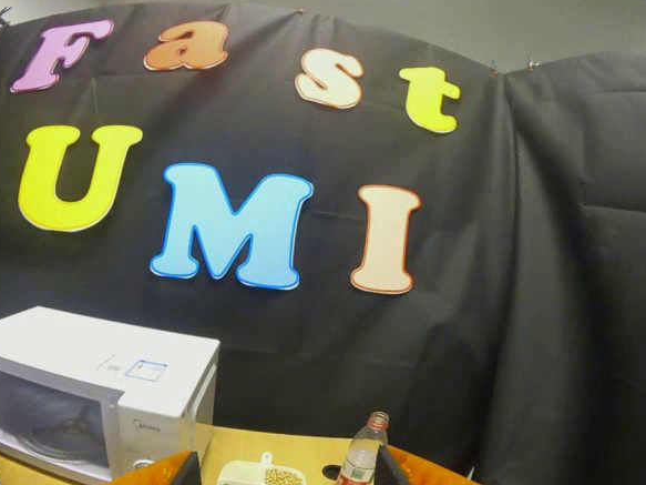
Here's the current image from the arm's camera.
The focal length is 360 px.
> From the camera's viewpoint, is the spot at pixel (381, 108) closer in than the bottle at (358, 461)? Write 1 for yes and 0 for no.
0
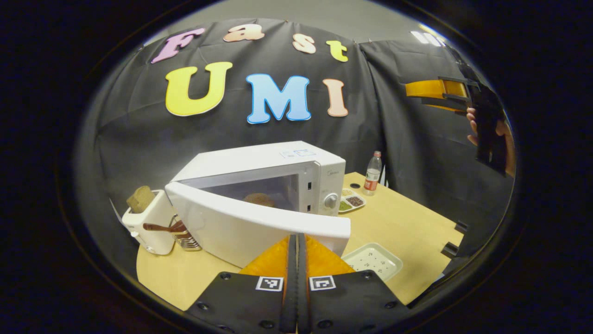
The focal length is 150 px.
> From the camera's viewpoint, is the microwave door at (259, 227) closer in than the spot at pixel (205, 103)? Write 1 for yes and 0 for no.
1
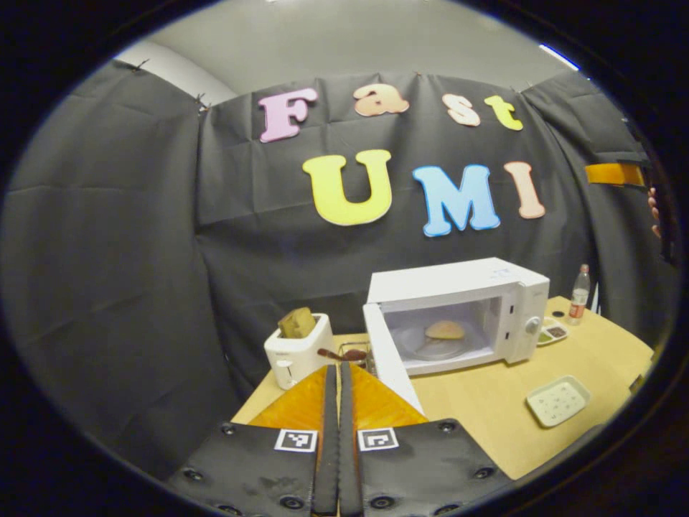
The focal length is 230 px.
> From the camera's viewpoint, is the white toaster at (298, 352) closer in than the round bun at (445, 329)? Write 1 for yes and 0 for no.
1
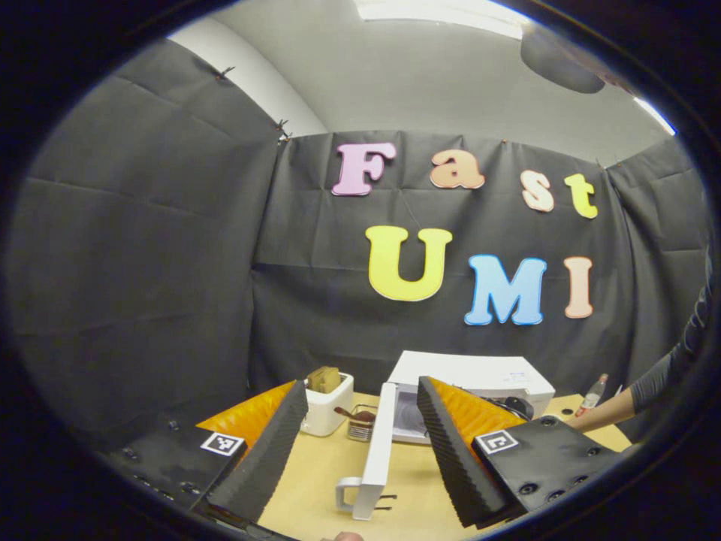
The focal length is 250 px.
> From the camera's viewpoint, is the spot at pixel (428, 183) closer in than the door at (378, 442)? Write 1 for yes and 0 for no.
0
